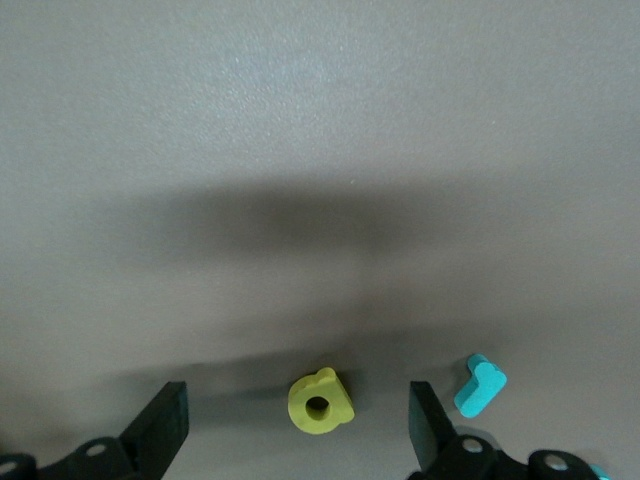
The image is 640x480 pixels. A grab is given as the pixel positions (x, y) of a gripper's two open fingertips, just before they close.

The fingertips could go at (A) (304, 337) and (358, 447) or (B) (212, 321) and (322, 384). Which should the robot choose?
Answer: A

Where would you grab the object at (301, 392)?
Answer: [[268, 420], [370, 379]]

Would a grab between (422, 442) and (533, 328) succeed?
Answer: Yes

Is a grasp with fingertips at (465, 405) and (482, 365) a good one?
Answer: No

